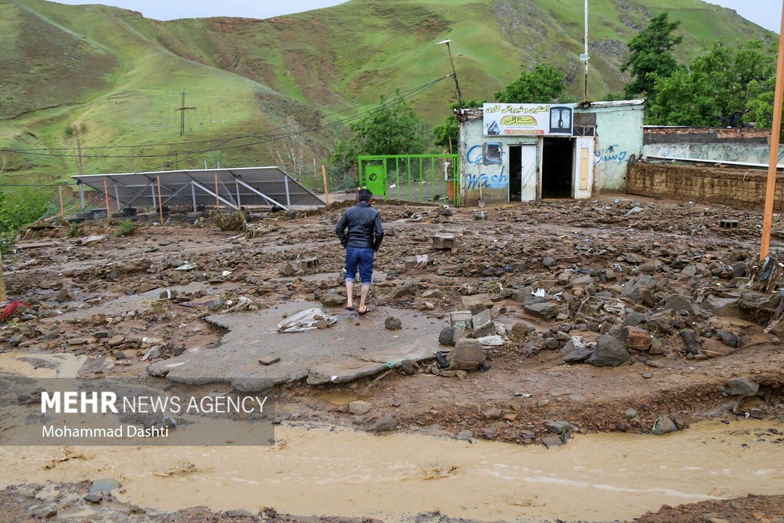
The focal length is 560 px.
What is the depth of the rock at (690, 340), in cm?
539.1
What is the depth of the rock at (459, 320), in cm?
612.5
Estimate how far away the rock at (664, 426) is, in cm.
435.2
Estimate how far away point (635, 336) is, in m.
5.305
